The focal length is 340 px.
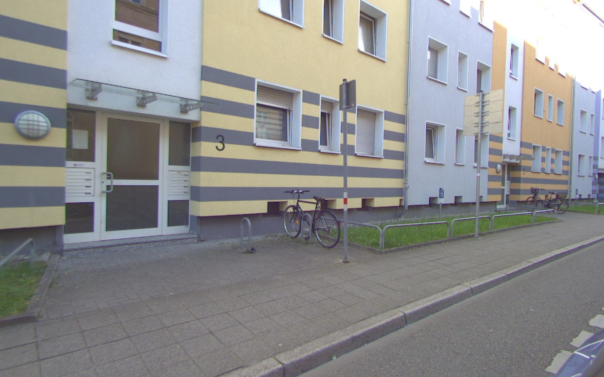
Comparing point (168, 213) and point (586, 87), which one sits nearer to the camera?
point (168, 213)

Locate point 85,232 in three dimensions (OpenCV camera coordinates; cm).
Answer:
(-358, 70, 579)

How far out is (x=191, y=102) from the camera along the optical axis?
6.38m

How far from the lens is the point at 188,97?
222 inches

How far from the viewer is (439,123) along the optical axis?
12.2 metres

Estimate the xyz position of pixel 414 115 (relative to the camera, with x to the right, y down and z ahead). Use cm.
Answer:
(364, -228, 1106)

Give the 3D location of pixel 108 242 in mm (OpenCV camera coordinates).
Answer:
(-3189, 860, 5764)

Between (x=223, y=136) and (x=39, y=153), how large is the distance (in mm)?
2900

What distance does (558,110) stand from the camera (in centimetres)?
1887

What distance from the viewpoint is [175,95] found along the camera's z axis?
623 cm

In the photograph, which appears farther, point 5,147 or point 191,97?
point 191,97

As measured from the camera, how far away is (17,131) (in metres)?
4.84

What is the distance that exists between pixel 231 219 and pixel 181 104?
2.40 m

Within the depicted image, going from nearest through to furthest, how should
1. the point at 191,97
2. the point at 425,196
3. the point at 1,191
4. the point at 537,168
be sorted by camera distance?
the point at 1,191, the point at 191,97, the point at 425,196, the point at 537,168

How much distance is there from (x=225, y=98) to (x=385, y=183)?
218 inches

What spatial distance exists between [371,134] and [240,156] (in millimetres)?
4642

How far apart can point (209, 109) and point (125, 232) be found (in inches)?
103

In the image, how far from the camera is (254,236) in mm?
7319

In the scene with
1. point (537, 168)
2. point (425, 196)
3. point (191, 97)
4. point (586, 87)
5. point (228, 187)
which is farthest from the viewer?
point (586, 87)

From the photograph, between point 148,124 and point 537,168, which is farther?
point 537,168

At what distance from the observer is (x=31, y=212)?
4961 millimetres

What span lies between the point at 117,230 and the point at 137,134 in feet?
8.30

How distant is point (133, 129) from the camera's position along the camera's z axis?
24.5 feet
